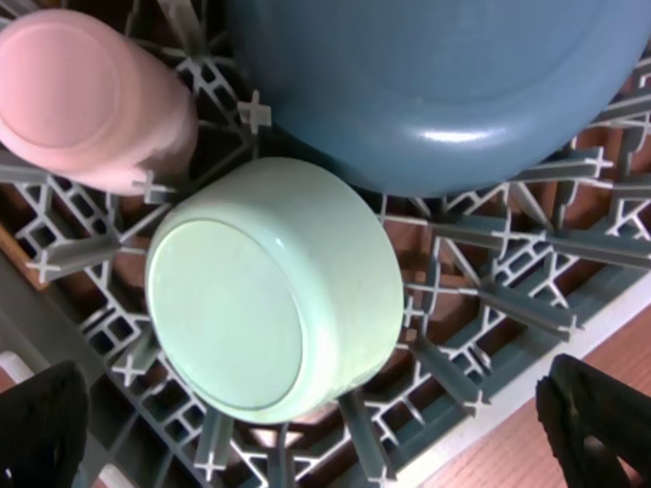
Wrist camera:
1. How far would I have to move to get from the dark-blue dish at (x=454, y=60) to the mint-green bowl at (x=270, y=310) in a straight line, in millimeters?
122
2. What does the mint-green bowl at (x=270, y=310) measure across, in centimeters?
10.7
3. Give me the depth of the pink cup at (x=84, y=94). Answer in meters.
0.163
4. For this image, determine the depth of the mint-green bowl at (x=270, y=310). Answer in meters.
0.173
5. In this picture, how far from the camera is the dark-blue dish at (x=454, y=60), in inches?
7.3
